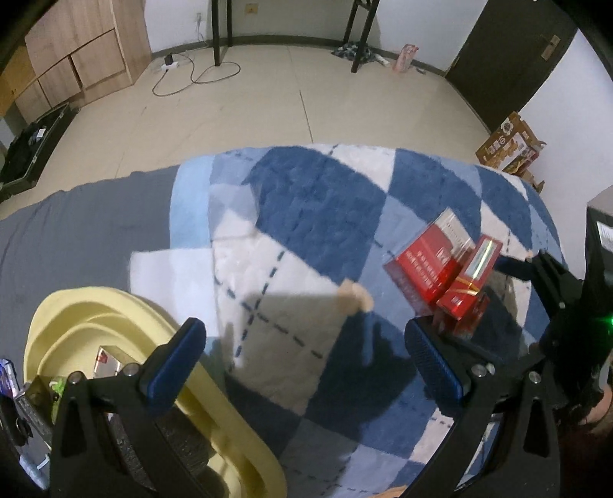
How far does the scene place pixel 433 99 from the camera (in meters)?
1.222

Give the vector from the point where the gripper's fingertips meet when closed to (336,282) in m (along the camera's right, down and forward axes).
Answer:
(0.023, -0.013, 0.046)

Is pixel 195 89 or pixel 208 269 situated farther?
pixel 195 89

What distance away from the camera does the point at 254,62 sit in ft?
3.393

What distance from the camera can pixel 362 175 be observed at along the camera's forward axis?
8.21 inches

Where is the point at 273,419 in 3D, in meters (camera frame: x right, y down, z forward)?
(-0.023, 0.123, 0.142)

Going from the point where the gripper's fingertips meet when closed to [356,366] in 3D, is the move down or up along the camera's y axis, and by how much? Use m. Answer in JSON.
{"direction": "down", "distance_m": 0.051}

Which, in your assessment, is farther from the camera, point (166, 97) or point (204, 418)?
point (166, 97)

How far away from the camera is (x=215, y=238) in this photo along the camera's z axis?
16.9 cm

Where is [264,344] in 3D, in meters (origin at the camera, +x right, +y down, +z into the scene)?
(-0.030, 0.065, 0.158)

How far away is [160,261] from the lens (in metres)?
0.161

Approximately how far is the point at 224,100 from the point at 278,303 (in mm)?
1086

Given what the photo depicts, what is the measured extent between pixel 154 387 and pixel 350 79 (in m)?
1.526

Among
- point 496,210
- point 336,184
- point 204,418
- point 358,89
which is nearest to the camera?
point 204,418

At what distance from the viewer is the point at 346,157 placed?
0.213 m

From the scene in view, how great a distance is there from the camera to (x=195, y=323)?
97 millimetres

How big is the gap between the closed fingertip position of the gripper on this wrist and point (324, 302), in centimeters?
4.3

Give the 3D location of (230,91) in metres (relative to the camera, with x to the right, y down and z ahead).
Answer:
(-0.367, -0.789, 0.905)

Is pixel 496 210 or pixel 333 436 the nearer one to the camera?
pixel 333 436

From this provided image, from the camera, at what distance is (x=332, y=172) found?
20.3cm

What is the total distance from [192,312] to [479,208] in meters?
0.318

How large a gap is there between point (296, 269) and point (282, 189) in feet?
0.223

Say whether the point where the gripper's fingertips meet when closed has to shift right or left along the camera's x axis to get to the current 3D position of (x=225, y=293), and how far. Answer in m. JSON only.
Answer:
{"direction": "left", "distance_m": 0.057}

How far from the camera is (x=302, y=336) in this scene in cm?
16.4

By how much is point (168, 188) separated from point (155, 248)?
56mm

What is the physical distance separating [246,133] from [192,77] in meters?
0.654

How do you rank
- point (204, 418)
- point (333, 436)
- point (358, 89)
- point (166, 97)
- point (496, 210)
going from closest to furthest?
point (204, 418), point (333, 436), point (496, 210), point (166, 97), point (358, 89)
